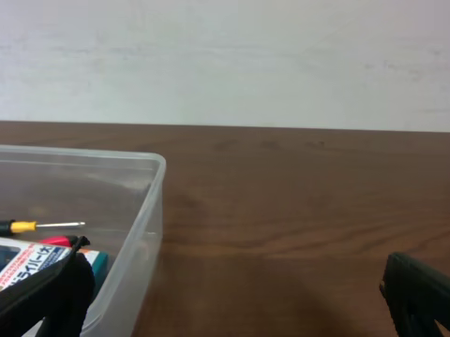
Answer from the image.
How far forward along the approach axis does the black-handled screwdriver at (6, 227) sit relative to the gripper's fingertips?
7.3 inches
How deep is the container at (20, 183) relative to the fingertips, in the gripper's pointing direction?
8.0 inches
Is the container at (20, 183) on the left or right of the gripper as seen in the photo?
left
Give me the side offset to the black-handled screwdriver at (6, 227), measured from the fingertips.
9.5 inches left
